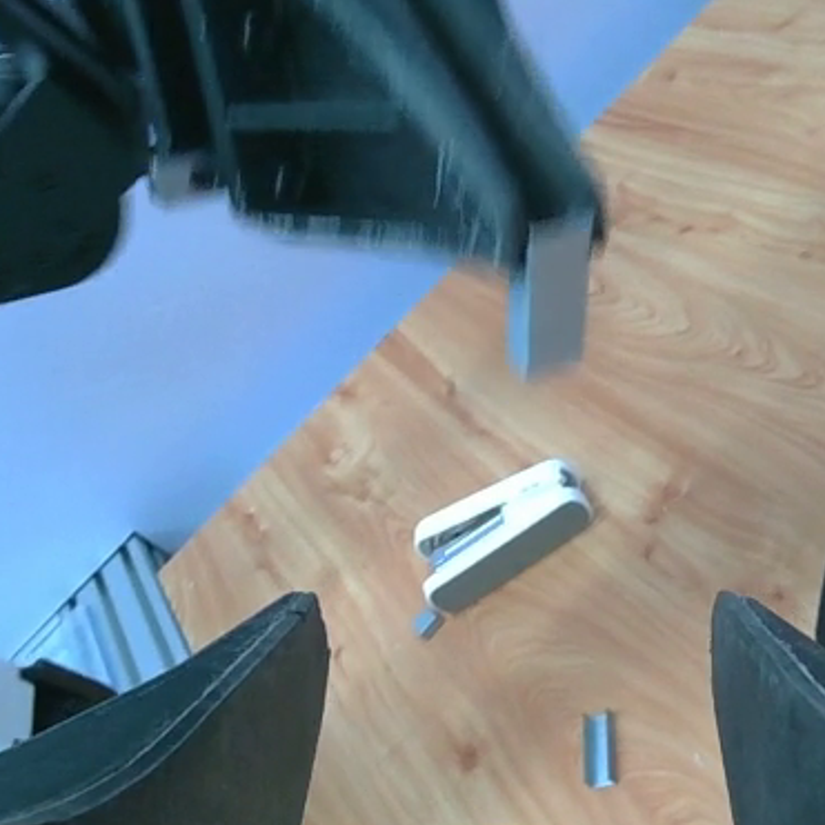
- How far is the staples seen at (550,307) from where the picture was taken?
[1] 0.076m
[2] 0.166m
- 2
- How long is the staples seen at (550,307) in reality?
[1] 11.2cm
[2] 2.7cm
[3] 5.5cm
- 2
